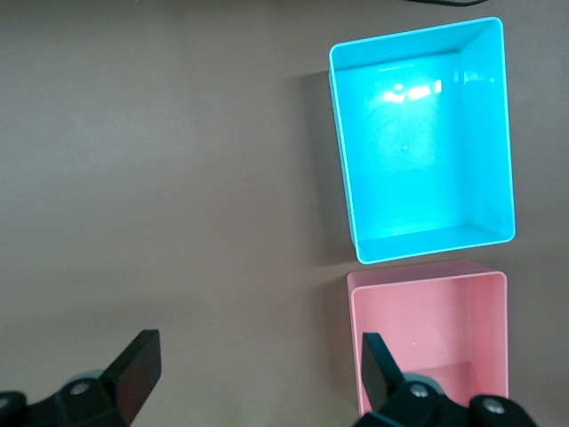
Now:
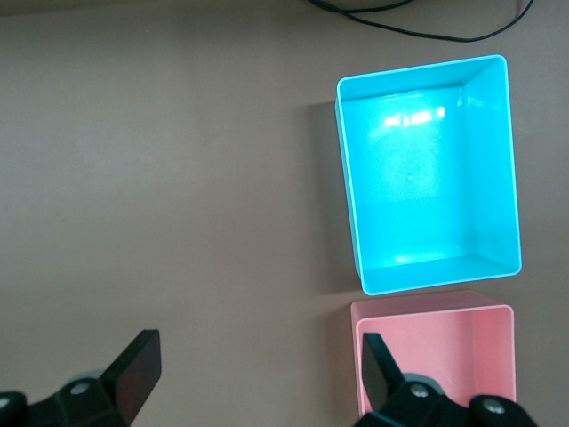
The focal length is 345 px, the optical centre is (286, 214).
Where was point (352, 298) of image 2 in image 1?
[348, 268]
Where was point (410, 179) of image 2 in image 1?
[405, 149]
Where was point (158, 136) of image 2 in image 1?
[151, 110]
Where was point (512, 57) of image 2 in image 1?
[510, 20]
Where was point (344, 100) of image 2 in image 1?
[337, 70]
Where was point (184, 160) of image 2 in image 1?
[178, 134]
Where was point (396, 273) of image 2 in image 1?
[391, 243]
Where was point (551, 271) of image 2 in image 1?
[545, 239]
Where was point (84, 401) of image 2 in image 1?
on the gripper
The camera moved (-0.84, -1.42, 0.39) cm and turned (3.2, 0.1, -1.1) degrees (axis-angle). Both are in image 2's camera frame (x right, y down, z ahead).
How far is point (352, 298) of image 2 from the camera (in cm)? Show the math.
In image 1: (348, 268)
Lens distortion: small
Without the rotation = (348, 268) rotated by (-3.2, -0.1, 1.1) degrees = (347, 289)
Disparity in y = 289 - 298 = -9 px, too small to triangulate
Depth by eye ≈ 61.3 cm
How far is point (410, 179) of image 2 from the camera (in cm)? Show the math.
In image 1: (405, 149)
Lens distortion: small
Without the rotation = (405, 149) rotated by (-3.2, -0.1, 1.1) degrees = (404, 171)
Disparity in y = 171 - 179 = -8 px, too small to triangulate
Depth by eye ≈ 59.1 cm
